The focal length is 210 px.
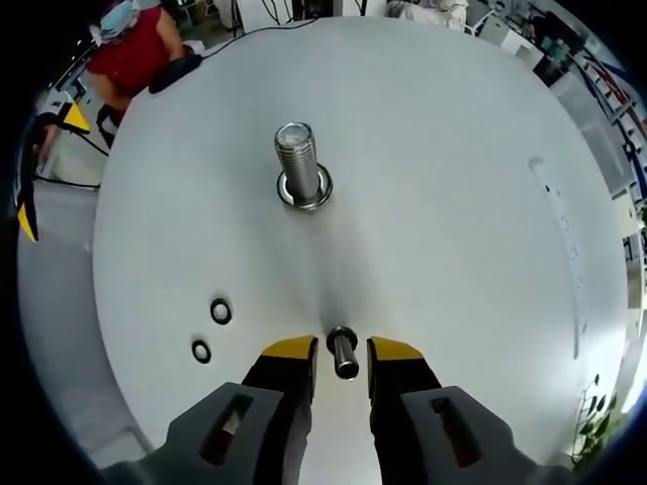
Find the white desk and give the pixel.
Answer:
(455, 201)

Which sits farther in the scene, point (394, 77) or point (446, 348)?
point (394, 77)

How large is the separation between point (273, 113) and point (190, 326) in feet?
0.67

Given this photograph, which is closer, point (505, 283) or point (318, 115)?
point (505, 283)

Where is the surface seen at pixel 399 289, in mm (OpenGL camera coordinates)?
(47, -29, -140)

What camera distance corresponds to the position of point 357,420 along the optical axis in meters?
0.12

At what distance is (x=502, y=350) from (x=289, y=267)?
19.6 centimetres

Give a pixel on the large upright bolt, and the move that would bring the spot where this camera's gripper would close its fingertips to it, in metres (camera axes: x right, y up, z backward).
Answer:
[302, 166], offset (-0.019, 0.103, 0.023)

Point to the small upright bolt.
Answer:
(344, 356)

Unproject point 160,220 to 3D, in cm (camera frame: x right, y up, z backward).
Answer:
(-16.0, 2.4, -15.2)

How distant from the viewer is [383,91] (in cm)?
18.2

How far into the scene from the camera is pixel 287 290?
5.53 inches

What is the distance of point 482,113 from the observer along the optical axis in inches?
7.17

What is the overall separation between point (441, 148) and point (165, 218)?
26.3 centimetres

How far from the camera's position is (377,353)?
85mm

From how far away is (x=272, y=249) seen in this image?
0.480 feet

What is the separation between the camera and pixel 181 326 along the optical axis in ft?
0.44

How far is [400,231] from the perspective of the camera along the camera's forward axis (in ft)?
0.49

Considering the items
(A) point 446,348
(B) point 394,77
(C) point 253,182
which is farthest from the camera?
(B) point 394,77

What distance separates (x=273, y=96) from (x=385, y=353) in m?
0.24
